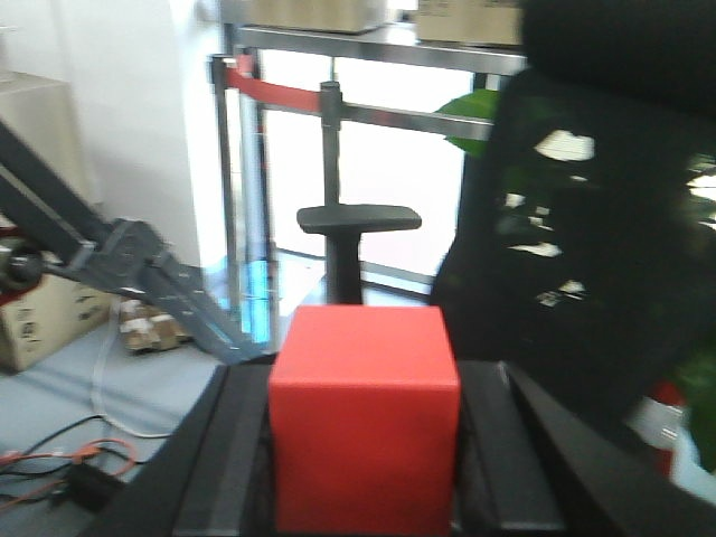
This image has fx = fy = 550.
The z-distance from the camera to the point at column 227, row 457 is 0.080m.
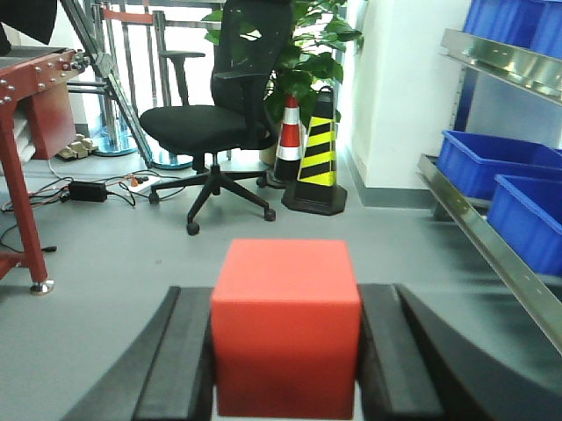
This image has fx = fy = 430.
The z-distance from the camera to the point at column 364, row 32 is 2.351m.
